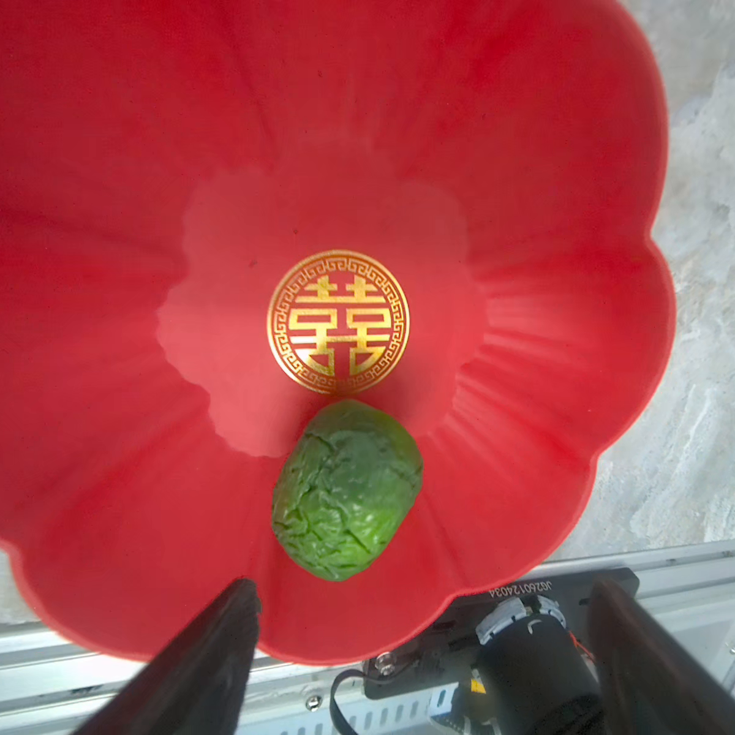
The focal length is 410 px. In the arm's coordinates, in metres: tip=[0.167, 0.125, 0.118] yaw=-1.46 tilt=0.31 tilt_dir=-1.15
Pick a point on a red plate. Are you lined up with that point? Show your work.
Red plate: at (207, 215)
Spot straight below the gripper: (384, 458)
Error right in the picture ≈ -0.053 m
Error up in the picture ≈ 0.076 m
Picture right, in the arm's axes = (cos(yaw), sin(yaw)) = (cos(-1.46), sin(-1.46)) = (0.111, -0.994)
Picture up, in the arm's axes = (-sin(yaw), cos(yaw)) = (0.994, 0.111)
Move = error right * picture right + error up * picture up = -0.053 * (0.111, -0.994) + 0.076 * (0.994, 0.111) = (0.070, 0.061) m
New position = tip + move = (0.167, 0.125) + (0.070, 0.061) = (0.237, 0.186) m
Length of the move = sqrt(0.070^2 + 0.061^2) = 0.093 m
Lined up (within 0.02 m)? 0.093 >= 0.02, so no
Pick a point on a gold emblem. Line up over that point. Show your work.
Gold emblem: at (339, 312)
Spot straight below the gripper: (384, 458)
Error right in the picture ≈ -0.009 m
Error up in the picture ≈ 0.039 m
Picture right, in the arm's axes = (cos(yaw), sin(yaw)) = (cos(-1.46), sin(-1.46)) = (0.111, -0.994)
Picture up, in the arm's axes = (-sin(yaw), cos(yaw)) = (0.994, 0.111)
Move = error right * picture right + error up * picture up = -0.009 * (0.111, -0.994) + 0.039 * (0.994, 0.111) = (0.038, 0.013) m
New position = tip + move = (0.167, 0.125) + (0.038, 0.013) = (0.205, 0.138) m
Length of the move = sqrt(0.038^2 + 0.013^2) = 0.040 m
Lined up before moving (within 0.02 m)? 0.040 >= 0.02, so no
